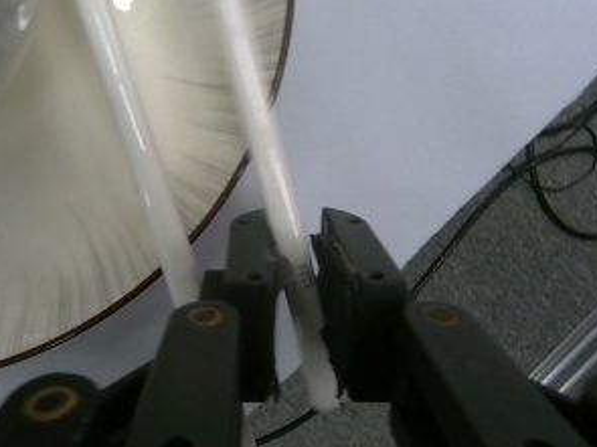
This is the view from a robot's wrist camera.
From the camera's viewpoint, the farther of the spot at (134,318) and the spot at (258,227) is the spot at (134,318).
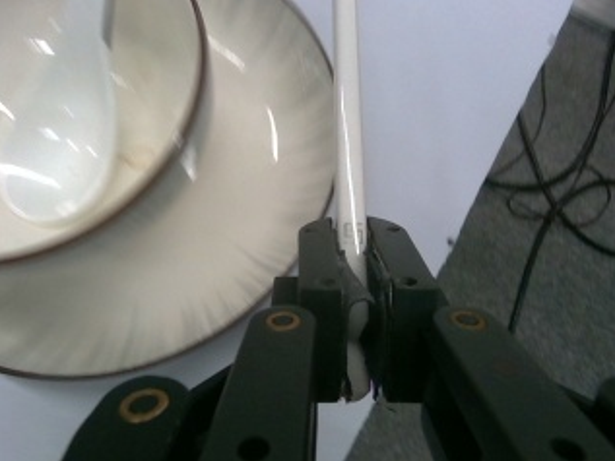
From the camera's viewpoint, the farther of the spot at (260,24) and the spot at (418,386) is the spot at (260,24).
